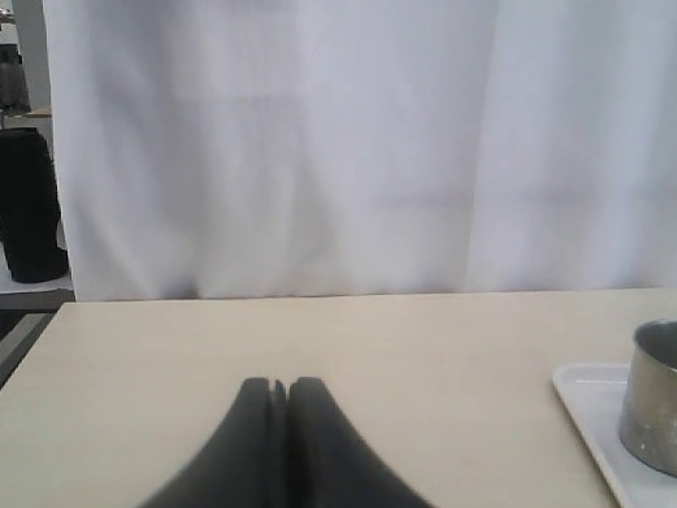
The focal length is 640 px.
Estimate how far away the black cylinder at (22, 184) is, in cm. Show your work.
Physical size ≈ 17.8 cm
Edge pixels: (10, 129), (44, 281)
Apparent size = √((44 − 10)² + (281 − 129)²) = 156 px
Depth = focal length × physical size ÷ apparent size = 640 × 17.8 ÷ 156 = 73.0 cm
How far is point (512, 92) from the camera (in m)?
0.599
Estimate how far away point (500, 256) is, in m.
0.674
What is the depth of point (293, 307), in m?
0.670
